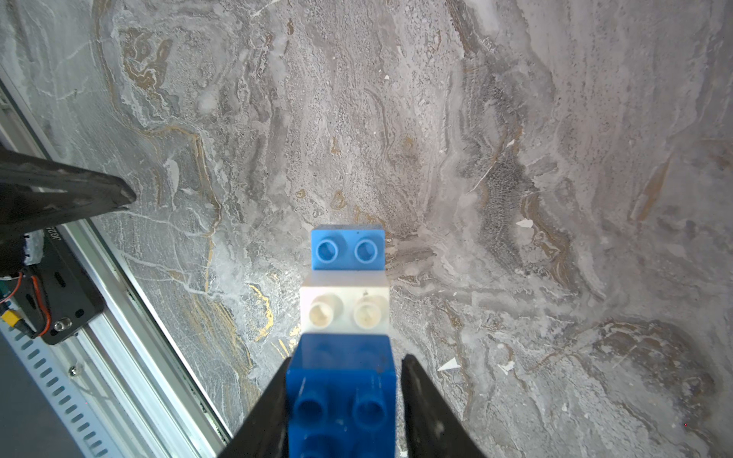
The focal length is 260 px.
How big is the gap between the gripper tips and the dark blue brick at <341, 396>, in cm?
Something like 2.1cm.
